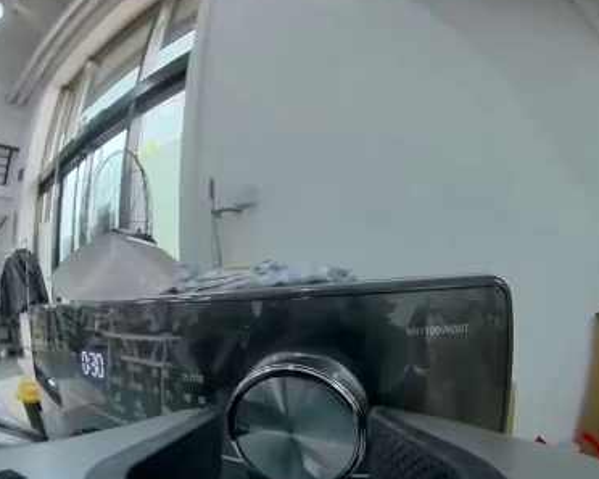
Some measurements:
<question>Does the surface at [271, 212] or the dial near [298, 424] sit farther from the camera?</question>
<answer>It's the surface at [271, 212].</answer>
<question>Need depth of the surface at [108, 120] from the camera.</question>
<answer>Around 179.4 cm.</answer>
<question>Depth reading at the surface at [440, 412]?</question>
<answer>Depth: 8.5 cm.</answer>
